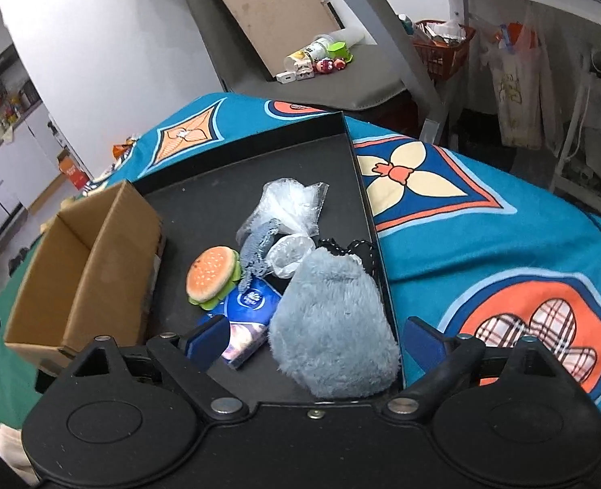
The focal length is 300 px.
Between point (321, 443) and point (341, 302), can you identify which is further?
point (341, 302)

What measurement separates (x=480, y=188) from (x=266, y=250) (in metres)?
0.214

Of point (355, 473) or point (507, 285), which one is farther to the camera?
point (507, 285)

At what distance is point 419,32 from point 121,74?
138.0 cm

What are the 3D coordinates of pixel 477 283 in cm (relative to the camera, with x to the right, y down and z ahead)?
(14.1, 3.1, 20.9)

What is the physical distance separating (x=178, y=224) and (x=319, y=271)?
248mm

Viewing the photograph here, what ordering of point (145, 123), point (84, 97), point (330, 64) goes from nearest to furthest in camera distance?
point (330, 64)
point (84, 97)
point (145, 123)

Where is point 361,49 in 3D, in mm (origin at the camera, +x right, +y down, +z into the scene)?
(162, -543, 698)

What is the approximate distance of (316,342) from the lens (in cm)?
15.1

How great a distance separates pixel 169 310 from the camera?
0.905 ft

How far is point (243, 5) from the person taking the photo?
597 millimetres

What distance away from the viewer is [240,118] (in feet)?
1.597

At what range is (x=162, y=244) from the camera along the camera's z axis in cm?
32.4

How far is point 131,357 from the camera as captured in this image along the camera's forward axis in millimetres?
78

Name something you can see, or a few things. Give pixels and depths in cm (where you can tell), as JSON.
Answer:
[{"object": "crinkled clear bag", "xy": [291, 206]}, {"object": "fuzzy grey pouch", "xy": [334, 323], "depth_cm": 15.4}, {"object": "shallow black tray", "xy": [210, 190], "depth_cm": 37.4}, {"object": "glossy blue packet", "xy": [247, 315], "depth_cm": 22.6}, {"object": "squashy burger", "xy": [210, 275], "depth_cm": 25.0}]

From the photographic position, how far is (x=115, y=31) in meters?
0.955

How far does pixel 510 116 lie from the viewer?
1.452ft

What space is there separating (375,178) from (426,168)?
56mm
